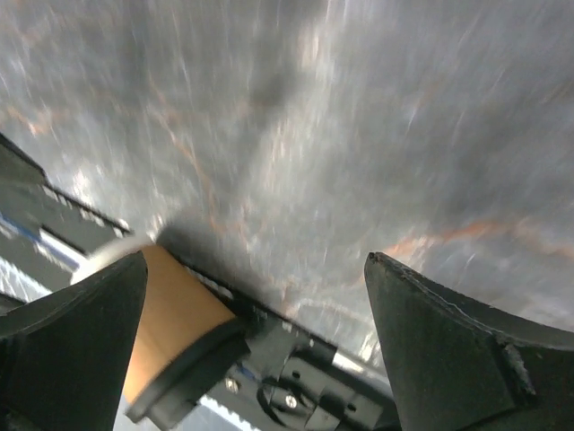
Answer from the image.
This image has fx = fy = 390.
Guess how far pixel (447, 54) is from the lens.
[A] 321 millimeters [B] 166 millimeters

[B] 166 millimeters

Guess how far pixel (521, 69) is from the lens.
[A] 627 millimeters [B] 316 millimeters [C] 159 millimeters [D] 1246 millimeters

[C] 159 millimeters

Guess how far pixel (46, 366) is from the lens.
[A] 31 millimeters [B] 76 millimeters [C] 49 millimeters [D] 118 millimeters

[B] 76 millimeters

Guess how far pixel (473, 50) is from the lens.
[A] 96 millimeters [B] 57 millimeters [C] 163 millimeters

[C] 163 millimeters

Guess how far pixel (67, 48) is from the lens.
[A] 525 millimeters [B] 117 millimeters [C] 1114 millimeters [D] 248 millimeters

[D] 248 millimeters

